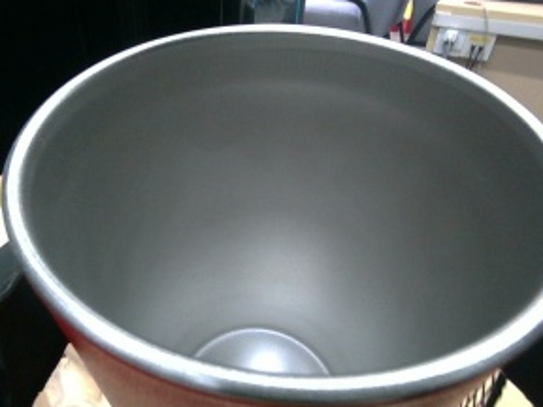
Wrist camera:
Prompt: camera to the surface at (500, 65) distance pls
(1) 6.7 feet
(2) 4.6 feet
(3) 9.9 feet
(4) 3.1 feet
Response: 2

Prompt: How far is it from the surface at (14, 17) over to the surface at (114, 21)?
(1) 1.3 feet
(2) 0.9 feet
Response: 1

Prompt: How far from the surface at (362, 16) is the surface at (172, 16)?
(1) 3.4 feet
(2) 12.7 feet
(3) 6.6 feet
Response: 3

